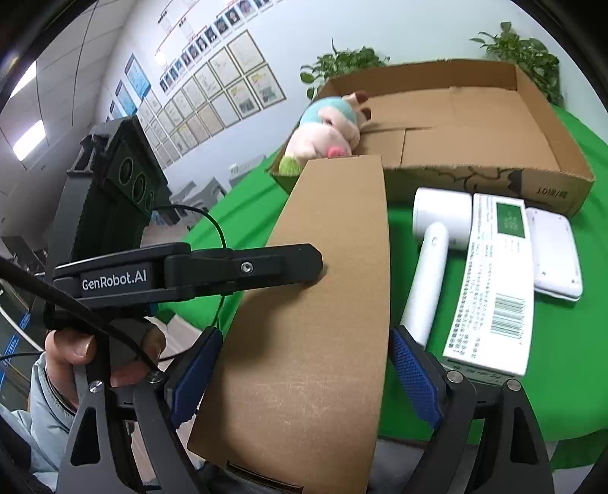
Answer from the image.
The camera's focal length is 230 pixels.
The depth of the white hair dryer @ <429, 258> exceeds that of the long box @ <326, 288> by 2.1 in.
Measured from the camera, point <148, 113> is 84.0 in away.
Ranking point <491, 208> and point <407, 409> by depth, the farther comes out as point <491, 208>.
